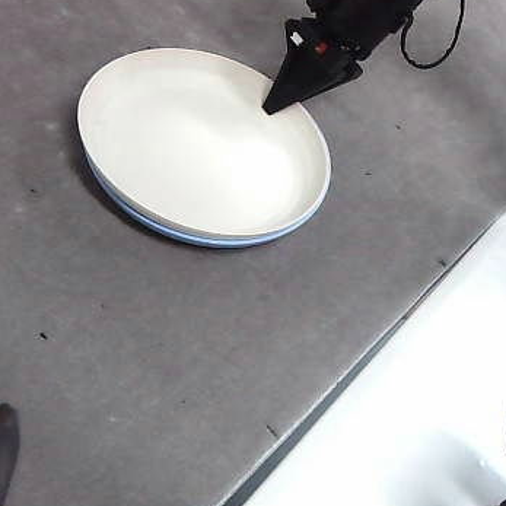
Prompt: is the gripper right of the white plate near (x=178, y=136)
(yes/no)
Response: yes

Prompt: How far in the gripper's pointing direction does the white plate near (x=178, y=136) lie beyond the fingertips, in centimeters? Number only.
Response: 44.3

